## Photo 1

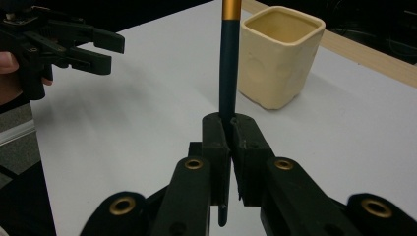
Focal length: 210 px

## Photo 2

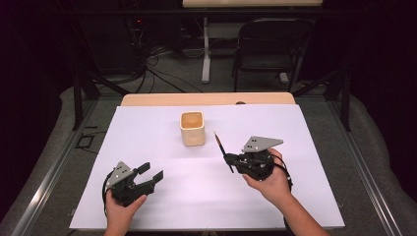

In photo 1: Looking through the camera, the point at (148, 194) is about 23.7 centimeters away.
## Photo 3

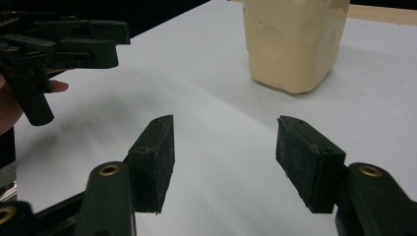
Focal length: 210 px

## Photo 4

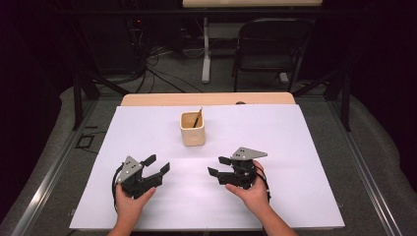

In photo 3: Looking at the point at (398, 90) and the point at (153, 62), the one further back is the point at (153, 62).
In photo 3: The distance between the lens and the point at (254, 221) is 15.3 centimeters.
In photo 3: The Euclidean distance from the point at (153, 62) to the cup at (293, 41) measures 24.9 centimeters.
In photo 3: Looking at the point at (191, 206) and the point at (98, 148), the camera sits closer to the point at (191, 206).
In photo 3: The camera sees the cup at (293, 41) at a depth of 18.9 centimeters.
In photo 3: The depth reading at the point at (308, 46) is 18.9 centimeters.
